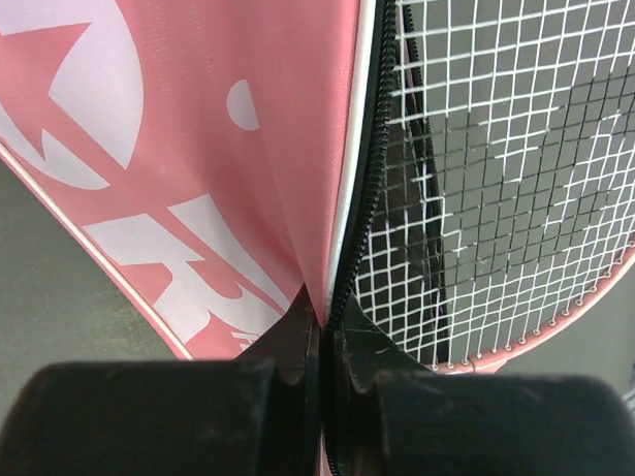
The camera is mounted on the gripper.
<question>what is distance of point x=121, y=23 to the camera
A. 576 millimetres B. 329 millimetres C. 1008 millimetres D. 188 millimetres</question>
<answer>D</answer>
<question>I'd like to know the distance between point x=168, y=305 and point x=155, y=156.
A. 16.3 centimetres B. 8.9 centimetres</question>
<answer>B</answer>
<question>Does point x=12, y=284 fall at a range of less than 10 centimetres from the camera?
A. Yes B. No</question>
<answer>B</answer>
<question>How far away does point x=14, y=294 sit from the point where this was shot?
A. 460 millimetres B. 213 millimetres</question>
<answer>B</answer>
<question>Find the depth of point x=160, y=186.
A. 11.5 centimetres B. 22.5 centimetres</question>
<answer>B</answer>
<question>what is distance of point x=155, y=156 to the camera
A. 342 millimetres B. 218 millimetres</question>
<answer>B</answer>
